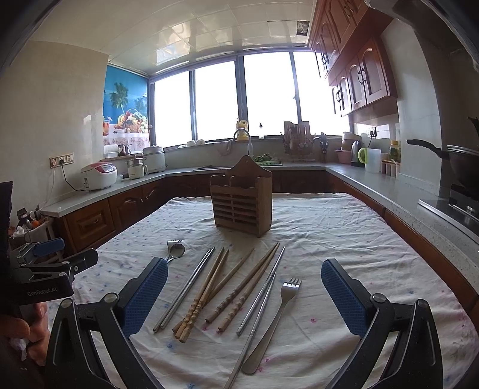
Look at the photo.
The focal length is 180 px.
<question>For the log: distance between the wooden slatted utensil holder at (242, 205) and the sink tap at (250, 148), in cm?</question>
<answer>150.9</answer>
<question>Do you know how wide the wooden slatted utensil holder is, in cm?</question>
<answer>15.7</answer>
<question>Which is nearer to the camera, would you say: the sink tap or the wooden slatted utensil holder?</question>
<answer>wooden slatted utensil holder</answer>
